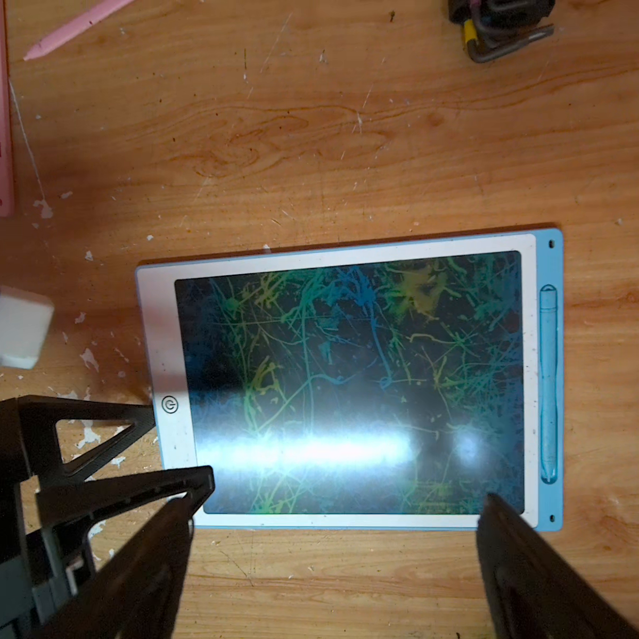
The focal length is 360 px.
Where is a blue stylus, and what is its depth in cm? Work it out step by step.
Location: (547, 382)
Opposite edges: (548, 284), (548, 483)
Size in the image = 483 - 284 = 199 px
Real size ≈ 12.5 cm
Depth = focal length × real size / size in the image = 360 × 12.5 / 199 = 22.6 cm
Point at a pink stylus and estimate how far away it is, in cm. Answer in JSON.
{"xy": [73, 27], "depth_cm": 24.1}
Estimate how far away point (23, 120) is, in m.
0.254
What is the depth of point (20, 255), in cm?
26.7
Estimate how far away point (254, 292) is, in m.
0.247
